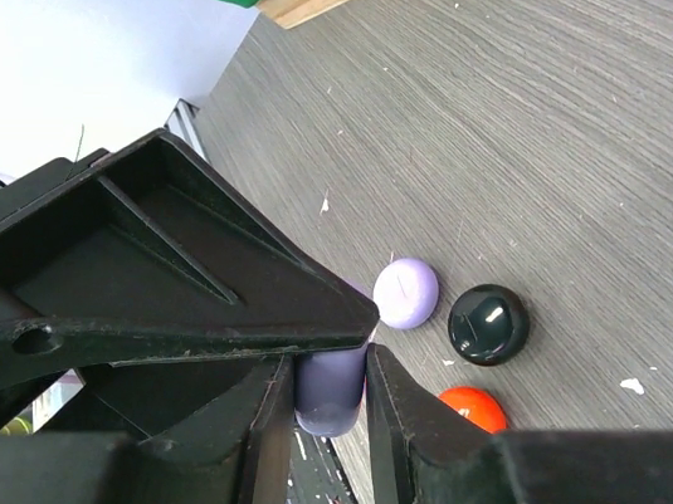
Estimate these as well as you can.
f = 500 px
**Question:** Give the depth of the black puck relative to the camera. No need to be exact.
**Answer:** 28 cm.

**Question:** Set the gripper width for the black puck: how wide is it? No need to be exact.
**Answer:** 5 cm.

